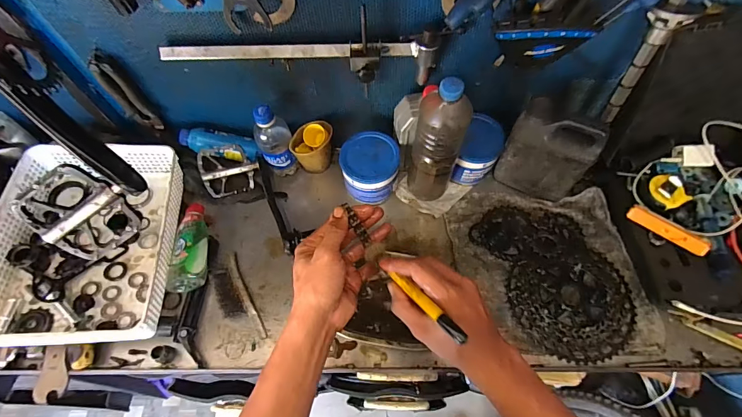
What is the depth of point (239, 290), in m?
0.618
